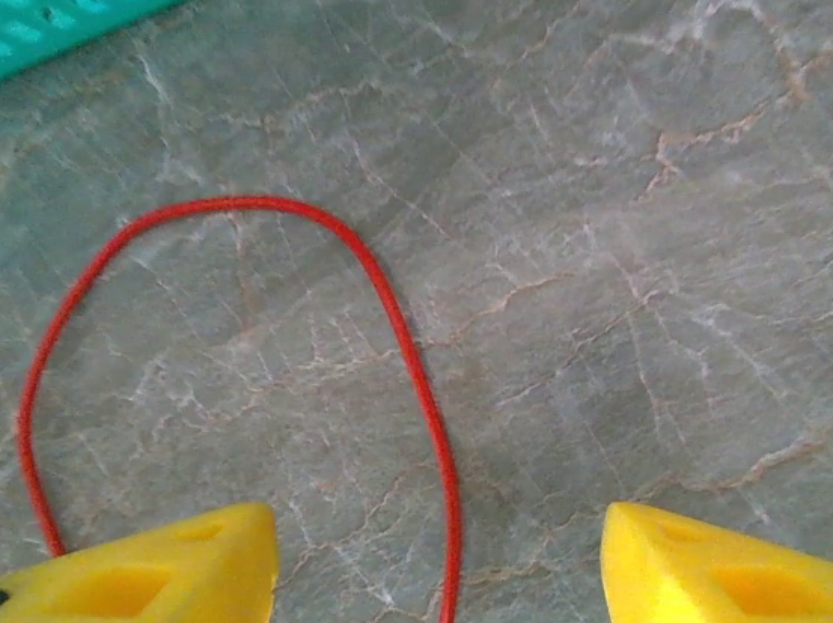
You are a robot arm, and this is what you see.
vertical end effector jog to the teal basket near column 21, row 6 in wrist frame (cm):
up: 7.7
the teal basket near column 21, row 6 depth value (cm):
14.4
sideways offset of the teal basket near column 21, row 6 from fingertips (cm):
left: 10.3
